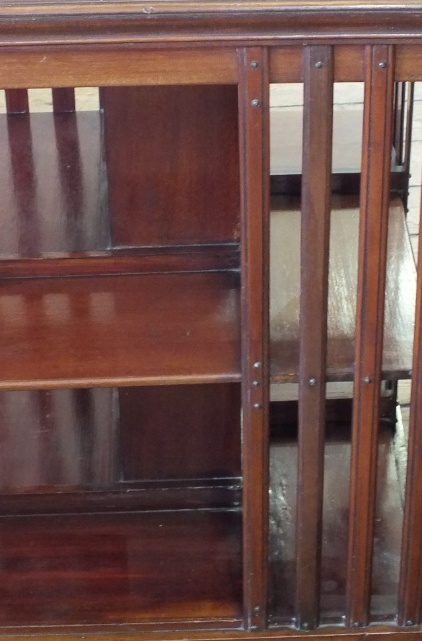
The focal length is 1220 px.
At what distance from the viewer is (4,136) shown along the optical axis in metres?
1.59

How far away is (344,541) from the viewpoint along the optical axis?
1.45 metres

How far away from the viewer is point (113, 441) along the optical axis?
5.01ft

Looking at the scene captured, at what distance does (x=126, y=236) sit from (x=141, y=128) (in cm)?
13

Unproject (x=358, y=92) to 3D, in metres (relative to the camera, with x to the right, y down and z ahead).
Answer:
(0.32, -0.50, 2.67)

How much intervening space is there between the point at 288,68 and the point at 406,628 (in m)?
0.65

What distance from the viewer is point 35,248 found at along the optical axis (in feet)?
4.35

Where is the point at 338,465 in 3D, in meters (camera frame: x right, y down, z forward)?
(0.16, 0.19, 1.57)

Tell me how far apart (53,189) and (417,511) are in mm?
568

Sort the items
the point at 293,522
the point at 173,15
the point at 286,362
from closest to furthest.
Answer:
the point at 173,15, the point at 286,362, the point at 293,522

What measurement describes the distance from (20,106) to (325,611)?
79cm

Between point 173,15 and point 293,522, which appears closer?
point 173,15

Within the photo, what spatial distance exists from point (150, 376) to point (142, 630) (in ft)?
1.11

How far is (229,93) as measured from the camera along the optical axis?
125 cm

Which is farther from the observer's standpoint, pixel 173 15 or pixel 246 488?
pixel 246 488

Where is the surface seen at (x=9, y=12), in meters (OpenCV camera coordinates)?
(-0.17, -0.26, 1.00)

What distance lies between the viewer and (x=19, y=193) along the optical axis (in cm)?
146

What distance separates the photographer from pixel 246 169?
3.57ft

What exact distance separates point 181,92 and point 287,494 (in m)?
0.54

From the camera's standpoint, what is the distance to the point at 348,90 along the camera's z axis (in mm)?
2675

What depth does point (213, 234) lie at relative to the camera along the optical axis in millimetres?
1326

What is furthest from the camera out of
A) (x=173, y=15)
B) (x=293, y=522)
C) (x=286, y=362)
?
(x=293, y=522)
